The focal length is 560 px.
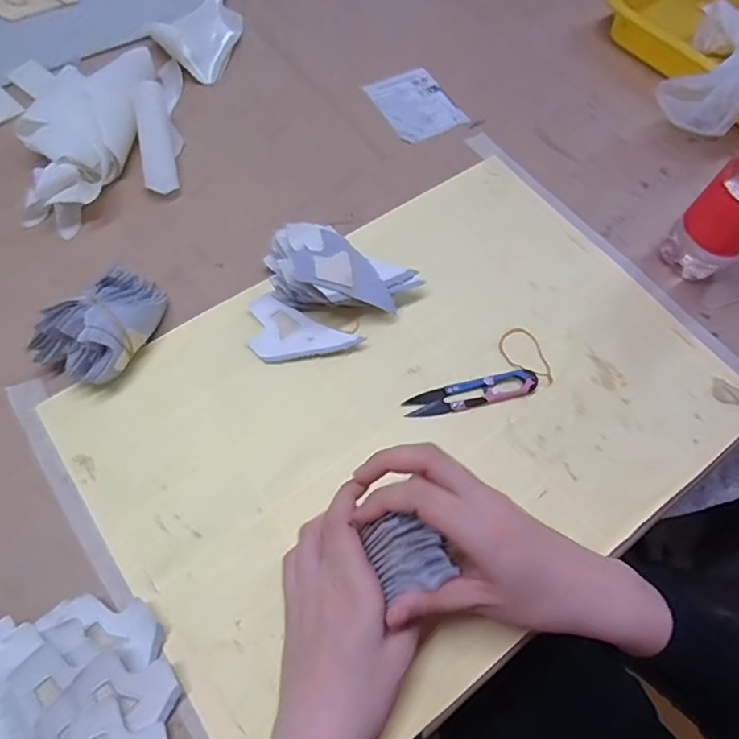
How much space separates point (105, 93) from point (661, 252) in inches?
19.14

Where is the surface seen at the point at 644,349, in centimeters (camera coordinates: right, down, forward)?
(21.7, -1.6, 44.0)

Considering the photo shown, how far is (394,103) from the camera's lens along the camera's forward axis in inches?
21.23

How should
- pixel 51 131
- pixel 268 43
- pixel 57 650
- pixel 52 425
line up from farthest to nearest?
1. pixel 268 43
2. pixel 51 131
3. pixel 52 425
4. pixel 57 650

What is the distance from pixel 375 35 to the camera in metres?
0.58

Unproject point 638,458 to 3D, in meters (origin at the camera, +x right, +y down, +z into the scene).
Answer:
(0.193, 0.064, 0.399)

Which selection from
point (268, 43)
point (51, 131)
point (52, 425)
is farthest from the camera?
point (268, 43)

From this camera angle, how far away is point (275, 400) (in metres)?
0.40

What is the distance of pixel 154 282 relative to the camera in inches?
17.18

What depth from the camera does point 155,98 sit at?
18.74 inches

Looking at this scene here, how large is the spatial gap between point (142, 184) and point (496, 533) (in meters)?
0.40

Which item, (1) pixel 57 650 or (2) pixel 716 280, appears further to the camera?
(2) pixel 716 280

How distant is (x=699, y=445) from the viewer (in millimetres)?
406

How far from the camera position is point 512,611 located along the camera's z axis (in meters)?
0.31

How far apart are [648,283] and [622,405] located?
11.7 cm

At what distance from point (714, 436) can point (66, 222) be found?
52.8cm

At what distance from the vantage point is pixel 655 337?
445 millimetres

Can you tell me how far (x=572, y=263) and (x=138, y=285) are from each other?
13.89 inches

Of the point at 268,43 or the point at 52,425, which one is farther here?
the point at 268,43

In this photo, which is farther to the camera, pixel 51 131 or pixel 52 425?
pixel 51 131

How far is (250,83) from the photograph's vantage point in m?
0.53

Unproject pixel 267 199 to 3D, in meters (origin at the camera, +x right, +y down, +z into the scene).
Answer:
(-0.087, -0.146, 0.475)

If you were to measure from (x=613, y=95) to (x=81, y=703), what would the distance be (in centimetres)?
67.0
